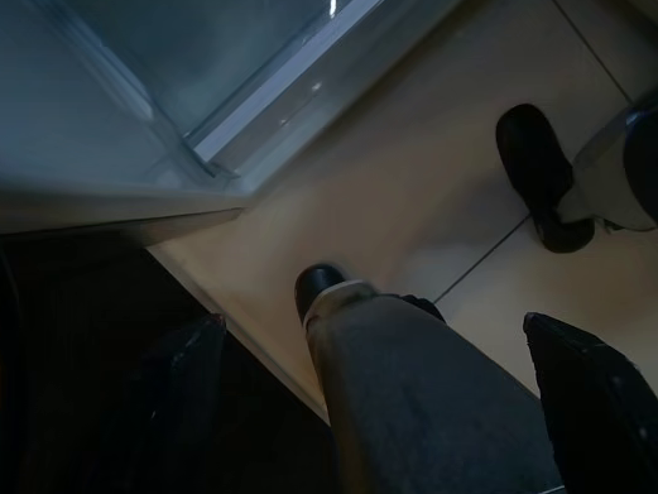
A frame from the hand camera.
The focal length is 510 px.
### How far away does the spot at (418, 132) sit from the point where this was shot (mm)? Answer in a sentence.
Along the camera's viewing axis, the spot at (418, 132) is 598 mm out.

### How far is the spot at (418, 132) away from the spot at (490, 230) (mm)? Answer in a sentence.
The spot at (418, 132) and the spot at (490, 230) are 148 mm apart.

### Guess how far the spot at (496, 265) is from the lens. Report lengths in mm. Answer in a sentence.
By my estimate, the spot at (496, 265) is 598 mm from the camera.

